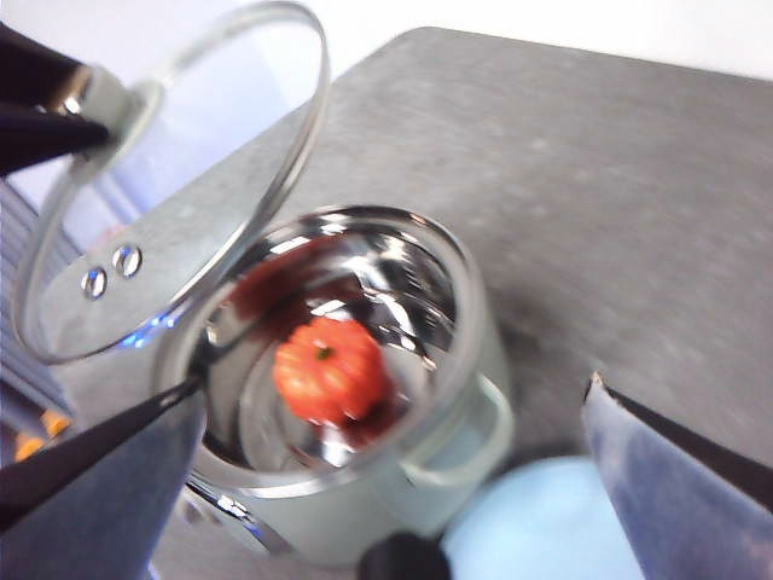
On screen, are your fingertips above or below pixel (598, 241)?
below
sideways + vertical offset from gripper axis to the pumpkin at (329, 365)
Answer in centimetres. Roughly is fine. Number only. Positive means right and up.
(-5, -12)
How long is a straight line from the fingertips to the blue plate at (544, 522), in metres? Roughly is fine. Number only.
0.08
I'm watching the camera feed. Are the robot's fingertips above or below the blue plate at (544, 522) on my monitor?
above
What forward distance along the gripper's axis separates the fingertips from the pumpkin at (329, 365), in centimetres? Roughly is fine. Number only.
22
